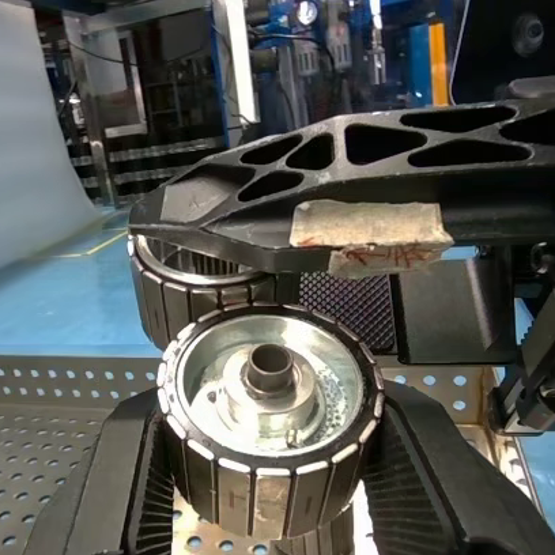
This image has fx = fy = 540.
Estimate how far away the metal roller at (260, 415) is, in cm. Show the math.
Real span ≈ 3.8 cm
Edges: (222, 527), (299, 307)
Span in the image = √((299 − 222)² + (527 − 307)²) = 233 px
Distance = focal length × real span ÷ span in the image = 540 × 3.8 ÷ 233 = 8.8 cm
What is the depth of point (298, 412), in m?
0.081
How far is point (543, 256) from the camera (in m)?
0.080
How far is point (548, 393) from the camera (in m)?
0.095
